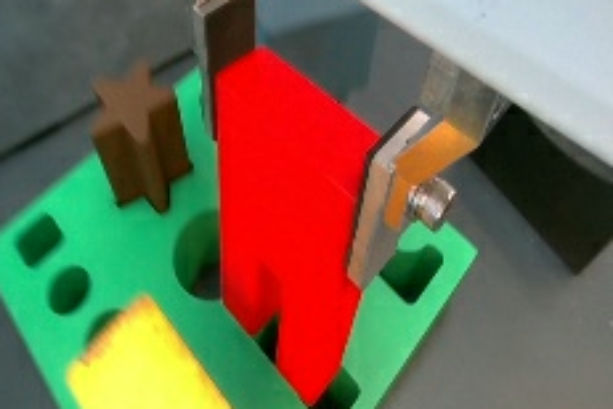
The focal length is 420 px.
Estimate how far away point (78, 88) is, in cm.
38.0
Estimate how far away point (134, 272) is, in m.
0.263
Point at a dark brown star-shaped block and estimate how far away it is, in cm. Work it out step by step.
Location: (136, 134)
Opposite edges: (98, 149), (181, 131)
Span in pixels = sqrt((181 - 98)^2 + (149 - 131)^2) = 85 px
Actual span ≈ 5.1 cm
Depth = focal length * actual span / span in pixels = 420 * 5.1 / 85 = 25.2 cm
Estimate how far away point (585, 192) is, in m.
0.281
